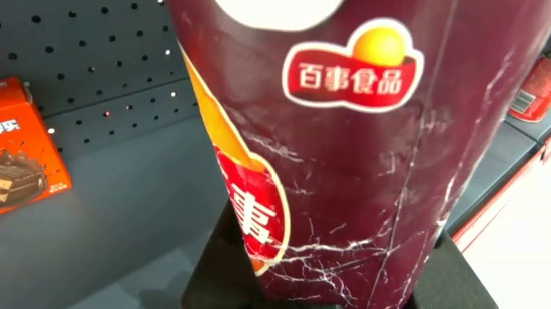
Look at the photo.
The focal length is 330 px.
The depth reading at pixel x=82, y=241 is 275 mm.
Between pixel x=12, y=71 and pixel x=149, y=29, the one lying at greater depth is pixel x=149, y=29.
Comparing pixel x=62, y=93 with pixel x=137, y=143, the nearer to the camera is pixel x=62, y=93.
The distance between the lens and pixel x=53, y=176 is 290 mm.
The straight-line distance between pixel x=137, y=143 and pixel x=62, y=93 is 88 mm.
